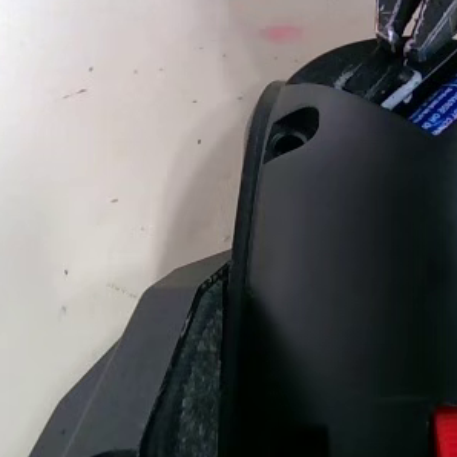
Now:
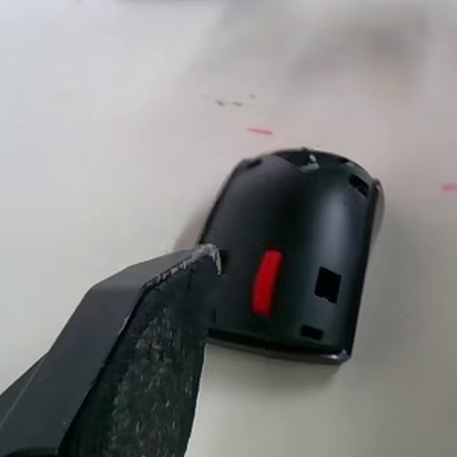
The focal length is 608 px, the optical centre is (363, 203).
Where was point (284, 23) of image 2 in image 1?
out of view
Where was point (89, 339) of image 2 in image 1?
on the gripper
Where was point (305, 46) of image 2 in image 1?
out of view
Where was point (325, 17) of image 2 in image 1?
out of view
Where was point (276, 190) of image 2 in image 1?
[385, 210]
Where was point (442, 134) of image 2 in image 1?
out of view
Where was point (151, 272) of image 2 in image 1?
on the gripper
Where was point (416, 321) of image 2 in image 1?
out of view
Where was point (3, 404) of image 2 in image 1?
on the gripper
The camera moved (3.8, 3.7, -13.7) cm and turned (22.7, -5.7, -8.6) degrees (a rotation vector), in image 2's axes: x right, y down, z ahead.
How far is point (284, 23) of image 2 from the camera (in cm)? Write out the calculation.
Match in image 1: out of view, so can't triangulate
Depth by eye: about 38.1 cm
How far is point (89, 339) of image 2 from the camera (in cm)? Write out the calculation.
Match in image 1: it moves with the camera, so can't triangulate
Depth by eye: about 6.6 cm
